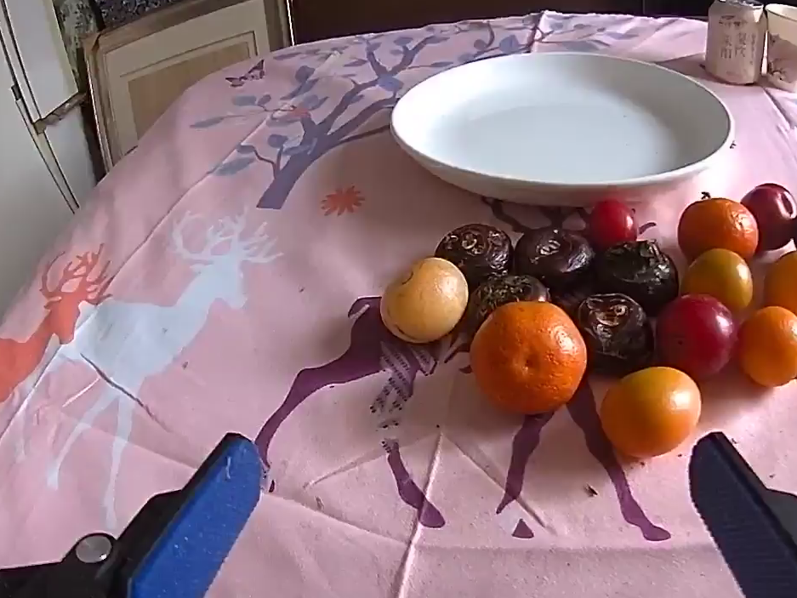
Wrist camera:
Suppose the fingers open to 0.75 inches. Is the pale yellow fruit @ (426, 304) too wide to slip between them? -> Yes.
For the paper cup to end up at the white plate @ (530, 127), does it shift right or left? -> Left.
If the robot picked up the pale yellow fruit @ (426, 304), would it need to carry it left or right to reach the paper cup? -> Right.
